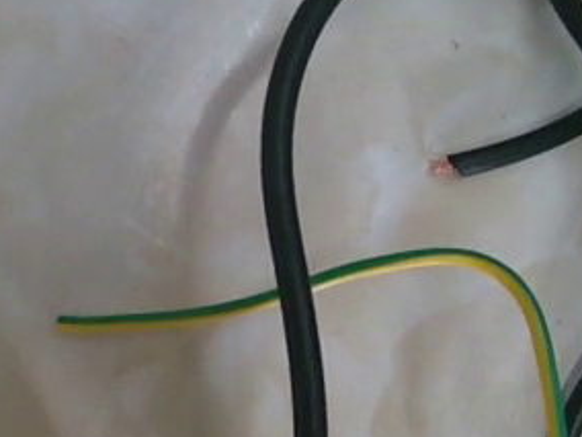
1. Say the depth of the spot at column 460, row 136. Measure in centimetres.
10.9 cm
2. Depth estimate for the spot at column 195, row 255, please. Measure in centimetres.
9.7 cm
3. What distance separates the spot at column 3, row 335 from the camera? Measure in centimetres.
8.9 cm
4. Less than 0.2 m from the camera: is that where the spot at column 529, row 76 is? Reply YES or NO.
YES
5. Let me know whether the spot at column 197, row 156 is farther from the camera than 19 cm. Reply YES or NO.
NO
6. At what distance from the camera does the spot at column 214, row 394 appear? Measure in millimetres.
96 mm
